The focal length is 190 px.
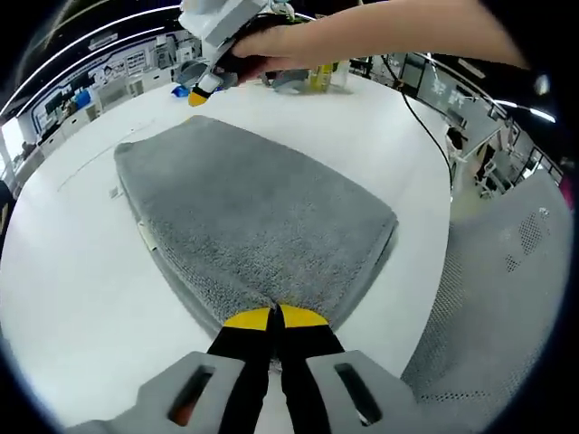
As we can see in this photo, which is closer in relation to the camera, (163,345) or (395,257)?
(163,345)

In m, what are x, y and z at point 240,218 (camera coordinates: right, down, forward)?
(-0.033, -0.001, 0.145)

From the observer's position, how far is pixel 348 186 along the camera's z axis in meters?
0.179

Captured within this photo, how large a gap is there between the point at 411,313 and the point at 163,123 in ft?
1.671

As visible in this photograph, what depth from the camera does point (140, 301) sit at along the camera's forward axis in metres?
0.113

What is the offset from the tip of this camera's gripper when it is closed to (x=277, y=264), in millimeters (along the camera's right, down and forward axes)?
(-1, -21, 0)

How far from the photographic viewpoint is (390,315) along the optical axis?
125 mm

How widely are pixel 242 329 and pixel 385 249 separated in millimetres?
148

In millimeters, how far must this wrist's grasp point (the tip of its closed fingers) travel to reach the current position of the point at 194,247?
68

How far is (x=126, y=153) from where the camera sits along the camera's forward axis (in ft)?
0.657

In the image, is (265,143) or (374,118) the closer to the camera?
(265,143)

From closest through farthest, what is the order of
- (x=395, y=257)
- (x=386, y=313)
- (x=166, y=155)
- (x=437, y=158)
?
(x=386, y=313) → (x=395, y=257) → (x=166, y=155) → (x=437, y=158)

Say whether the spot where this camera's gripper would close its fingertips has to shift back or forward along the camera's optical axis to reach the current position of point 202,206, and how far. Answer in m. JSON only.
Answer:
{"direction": "forward", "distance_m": 0.025}

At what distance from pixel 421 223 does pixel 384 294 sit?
0.113m

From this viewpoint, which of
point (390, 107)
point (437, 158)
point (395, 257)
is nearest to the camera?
point (395, 257)

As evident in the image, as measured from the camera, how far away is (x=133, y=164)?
0.616ft

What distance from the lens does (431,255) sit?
161 millimetres

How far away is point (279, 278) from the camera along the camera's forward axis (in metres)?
0.119

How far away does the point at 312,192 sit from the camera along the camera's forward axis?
0.553 feet

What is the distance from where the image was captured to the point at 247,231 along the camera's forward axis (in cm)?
13.9

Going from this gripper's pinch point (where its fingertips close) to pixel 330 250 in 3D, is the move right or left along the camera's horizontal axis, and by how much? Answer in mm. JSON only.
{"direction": "right", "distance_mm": 37}

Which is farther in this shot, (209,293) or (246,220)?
(246,220)

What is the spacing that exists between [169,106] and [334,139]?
0.461 metres

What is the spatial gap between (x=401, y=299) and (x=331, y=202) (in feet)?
0.354

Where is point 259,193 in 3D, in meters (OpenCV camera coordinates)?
(-0.020, -0.022, 0.162)

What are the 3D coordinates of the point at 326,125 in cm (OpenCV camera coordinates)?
(8.1, -17.9, 32.5)

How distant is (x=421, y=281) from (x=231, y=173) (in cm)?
21.4
